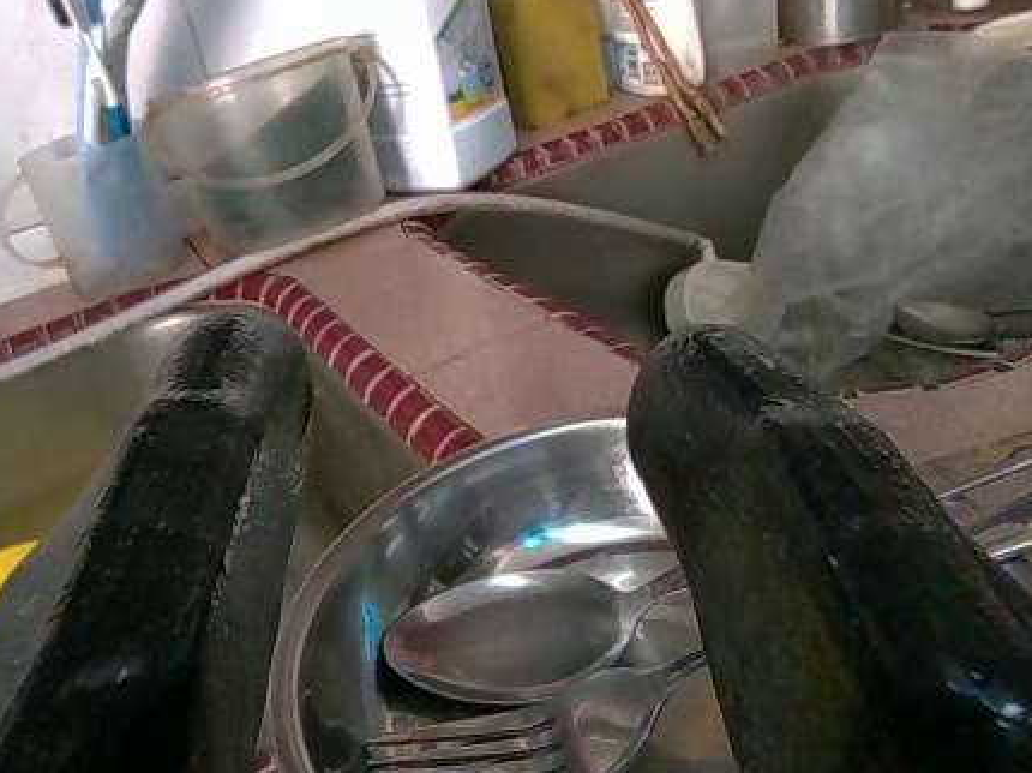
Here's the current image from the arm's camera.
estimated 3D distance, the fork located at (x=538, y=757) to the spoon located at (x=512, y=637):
2.9 centimeters
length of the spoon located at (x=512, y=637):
5.4 centimeters
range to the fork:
18.0 centimeters
